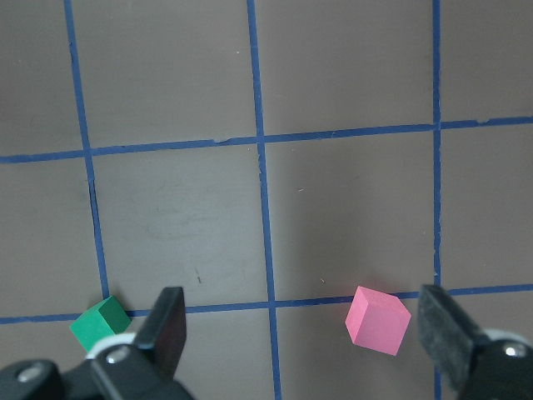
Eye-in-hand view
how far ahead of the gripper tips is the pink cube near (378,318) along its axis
Estimated 30.8 centimeters.
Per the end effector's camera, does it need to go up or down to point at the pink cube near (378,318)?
Down, in its own frame.
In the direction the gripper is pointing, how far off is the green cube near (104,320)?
Still 31.9 centimeters.
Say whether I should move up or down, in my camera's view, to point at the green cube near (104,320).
That's a move down.
